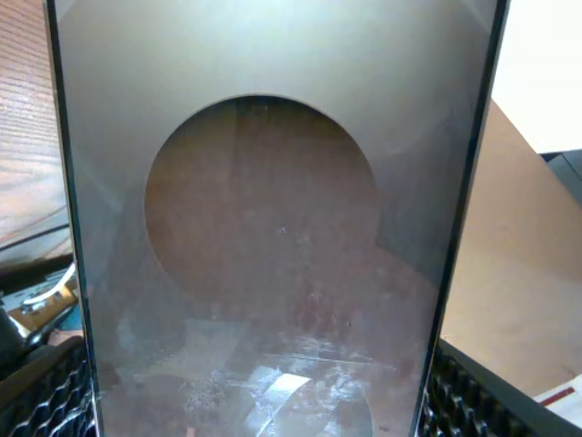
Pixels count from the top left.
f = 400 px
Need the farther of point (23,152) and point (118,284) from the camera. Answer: My answer is point (23,152).
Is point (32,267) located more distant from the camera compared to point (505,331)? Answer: No
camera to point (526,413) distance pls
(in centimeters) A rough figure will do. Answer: Looks like 7 centimetres.
